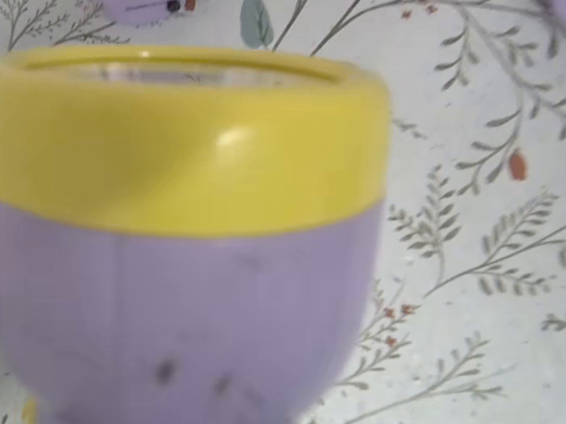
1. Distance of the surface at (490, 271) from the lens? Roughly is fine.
230 mm
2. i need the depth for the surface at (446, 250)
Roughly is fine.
229 mm
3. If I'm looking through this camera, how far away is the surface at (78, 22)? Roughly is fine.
225 mm
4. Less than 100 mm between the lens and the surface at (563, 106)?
no
